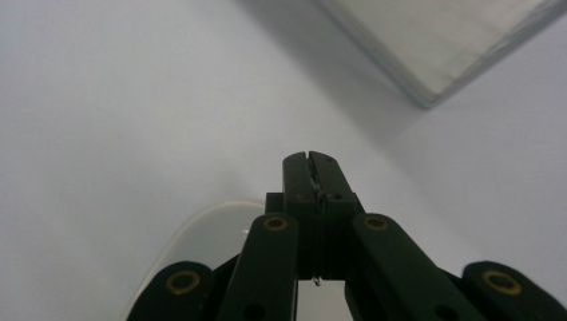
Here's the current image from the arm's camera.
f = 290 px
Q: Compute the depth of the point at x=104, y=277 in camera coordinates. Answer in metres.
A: 0.164 metres
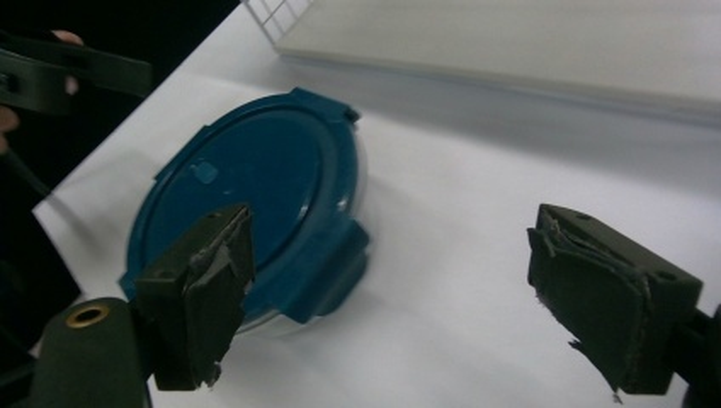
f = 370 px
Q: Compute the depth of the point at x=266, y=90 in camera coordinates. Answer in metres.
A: 0.371 metres
